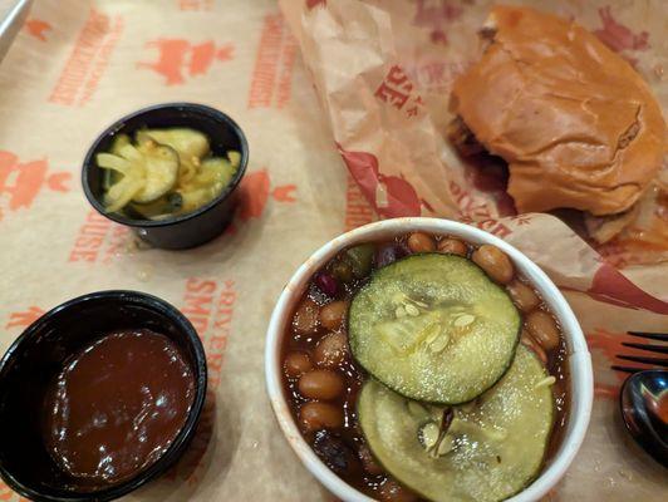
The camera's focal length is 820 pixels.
1. Any idea how far the black cup of pickle slice located at (168,173) is from the black plastic cup located at (190,221)? [millimetres] Roughly is fine. Tell me briefly.
About 24mm apart.
2. Of the black cup of pickle slice located at (168,173) and the green pickle slice located at (433,328), is the latter farther from the camera? Reply YES or NO.
NO
3. What's the 3D distance the dark red sauce located at (117,405) to the green pickle slice located at (433,328)? [millimetres] Roughly is fine. Tell me briefly.
Close to 101mm.
4. Where along the depth axis is the point at (556,42), counting from the camera? [millimetres] Roughly is fine. Answer in a sentence.
The point at (556,42) sits about 324mm away.
5. Tell me the distance from the camera to the dark red sauce. [millimetres] Roughly is fine. Answer in a sentence.
I'd say 253mm.
6. How far off is the black plastic cup located at (190,221) from whoever took this picture? [millimetres] Roughly is fine. Tell me briefly.
293mm.
7. The point at (59,383) closer than the point at (161,8)? Reply YES or NO.
YES
8. Tell me the distance from the camera to the point at (109,25). [millimetres] Roughly is fine. Tell me briefly.
Depth: 394mm.
